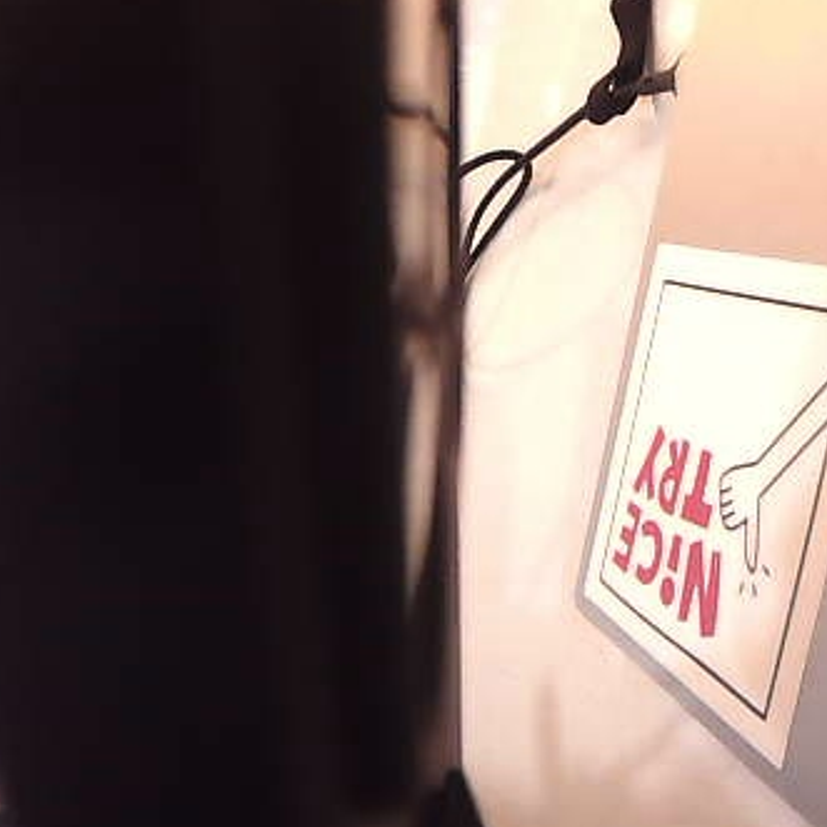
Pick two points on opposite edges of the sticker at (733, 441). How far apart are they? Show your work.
Real size: about 9.2 cm
Endpoints: (677, 683), (776, 260)
Size in the image = sqrt((776 - 677)^2 + (683 - 260)^2) = 434 px
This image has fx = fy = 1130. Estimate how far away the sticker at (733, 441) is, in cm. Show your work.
Distance = focal length * real size / size in the image = 1130 * 9.2 / 434 = 24.0 cm
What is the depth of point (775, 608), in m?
0.214
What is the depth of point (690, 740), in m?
0.250
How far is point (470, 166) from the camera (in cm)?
48.9
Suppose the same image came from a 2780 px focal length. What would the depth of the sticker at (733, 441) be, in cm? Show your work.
Distance = focal length * real size / size in the image = 2780 * 9.2 / 434 = 58.9 cm
